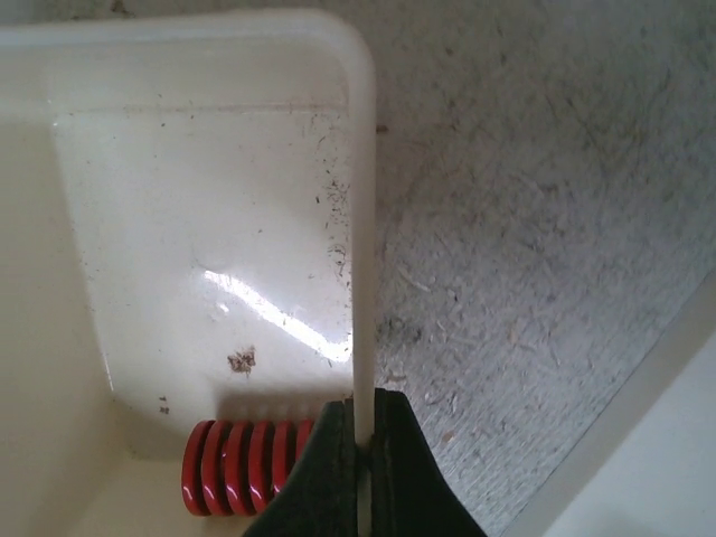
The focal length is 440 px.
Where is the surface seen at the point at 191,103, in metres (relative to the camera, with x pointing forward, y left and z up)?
(0.126, 0.047, 0.048)

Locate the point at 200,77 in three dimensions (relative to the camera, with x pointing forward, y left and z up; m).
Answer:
(0.122, 0.044, 0.053)

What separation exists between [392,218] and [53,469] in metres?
0.141

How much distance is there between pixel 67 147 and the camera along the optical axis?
133 mm

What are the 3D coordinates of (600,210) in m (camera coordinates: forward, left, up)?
(0.133, -0.075, 0.017)

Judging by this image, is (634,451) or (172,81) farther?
(634,451)

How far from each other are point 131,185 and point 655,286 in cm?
17.2

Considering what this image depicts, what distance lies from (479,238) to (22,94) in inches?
5.53

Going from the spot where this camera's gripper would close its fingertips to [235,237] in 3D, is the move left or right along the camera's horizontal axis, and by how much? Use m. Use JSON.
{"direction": "left", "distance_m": 0.040}

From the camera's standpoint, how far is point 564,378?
151mm

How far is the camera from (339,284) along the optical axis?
14.7cm

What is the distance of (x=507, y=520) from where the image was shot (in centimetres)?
17.1

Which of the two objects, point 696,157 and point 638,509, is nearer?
point 696,157

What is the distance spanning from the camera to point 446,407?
0.156 metres

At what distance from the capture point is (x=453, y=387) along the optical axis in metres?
0.153

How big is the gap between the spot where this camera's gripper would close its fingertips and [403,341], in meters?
0.055

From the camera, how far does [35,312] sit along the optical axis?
0.137 m

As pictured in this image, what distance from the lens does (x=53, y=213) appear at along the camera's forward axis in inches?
5.45

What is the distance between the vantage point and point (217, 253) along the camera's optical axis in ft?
0.473

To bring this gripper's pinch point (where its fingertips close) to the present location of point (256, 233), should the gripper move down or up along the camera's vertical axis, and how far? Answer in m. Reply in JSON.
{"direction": "up", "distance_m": 0.044}

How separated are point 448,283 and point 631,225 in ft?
0.194

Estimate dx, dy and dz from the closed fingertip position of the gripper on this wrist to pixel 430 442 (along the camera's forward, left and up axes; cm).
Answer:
(6.5, -2.7, -3.2)

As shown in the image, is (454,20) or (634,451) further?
(634,451)

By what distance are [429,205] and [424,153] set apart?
1.5 cm

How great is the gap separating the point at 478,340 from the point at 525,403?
1.23 inches
